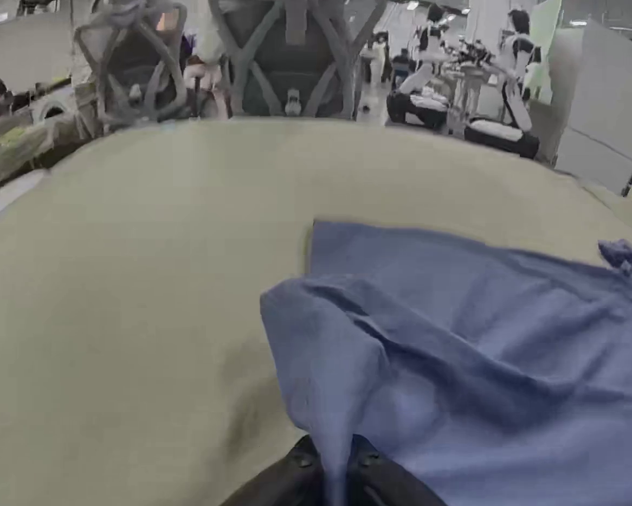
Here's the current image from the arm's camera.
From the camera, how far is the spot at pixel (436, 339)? In this image, the depth of the spot at pixel (436, 339) is roughly 18.7 cm.
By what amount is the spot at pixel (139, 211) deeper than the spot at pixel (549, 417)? The distance from the camera to the spot at pixel (139, 211) exceeds that to the spot at pixel (549, 417) by 26.9 cm.
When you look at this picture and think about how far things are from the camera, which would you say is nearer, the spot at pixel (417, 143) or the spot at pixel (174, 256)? Of the spot at pixel (417, 143) and the spot at pixel (174, 256), the shallower in depth is the spot at pixel (174, 256).
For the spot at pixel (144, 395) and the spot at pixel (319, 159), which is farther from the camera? Between the spot at pixel (144, 395) and the spot at pixel (319, 159), the object deeper in the scene is the spot at pixel (319, 159).
